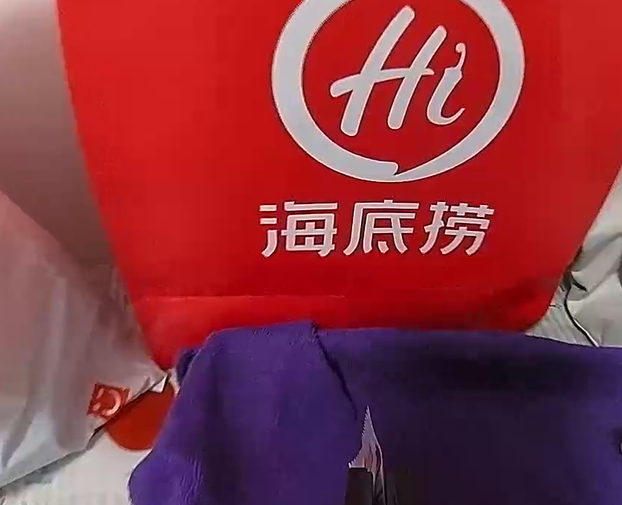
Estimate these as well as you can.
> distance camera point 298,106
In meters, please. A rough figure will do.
0.15
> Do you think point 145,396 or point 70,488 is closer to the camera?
point 70,488
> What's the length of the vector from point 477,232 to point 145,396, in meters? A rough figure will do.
0.18
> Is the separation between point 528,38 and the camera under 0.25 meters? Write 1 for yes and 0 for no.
1
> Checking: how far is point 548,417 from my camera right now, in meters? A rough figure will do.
0.21
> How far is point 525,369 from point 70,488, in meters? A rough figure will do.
0.24
